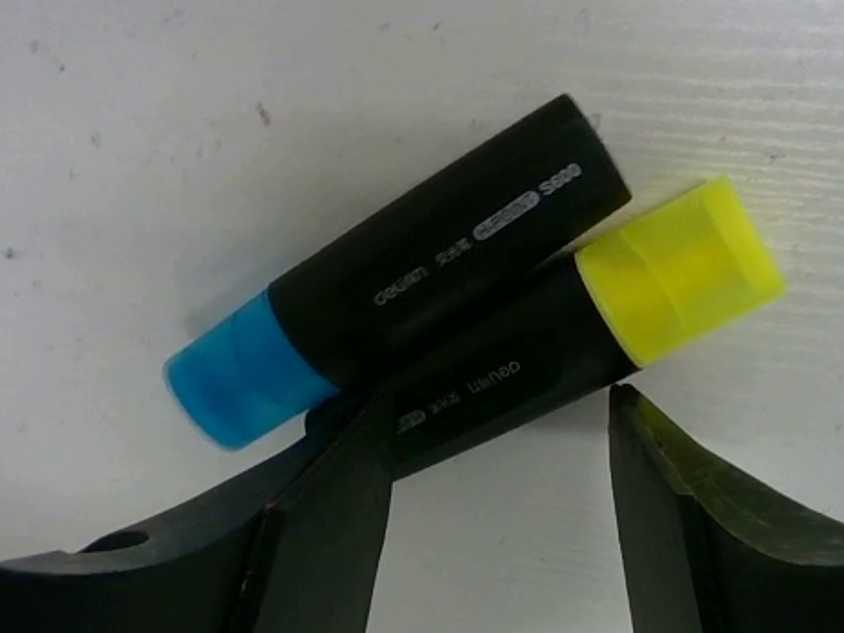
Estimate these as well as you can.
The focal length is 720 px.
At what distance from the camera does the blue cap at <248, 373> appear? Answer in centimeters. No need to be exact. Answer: About 15 centimeters.
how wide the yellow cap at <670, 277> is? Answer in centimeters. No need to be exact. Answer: About 3 centimeters.
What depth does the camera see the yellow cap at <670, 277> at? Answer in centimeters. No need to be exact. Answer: About 13 centimeters.
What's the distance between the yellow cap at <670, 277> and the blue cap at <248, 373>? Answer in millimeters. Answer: About 88 millimeters.
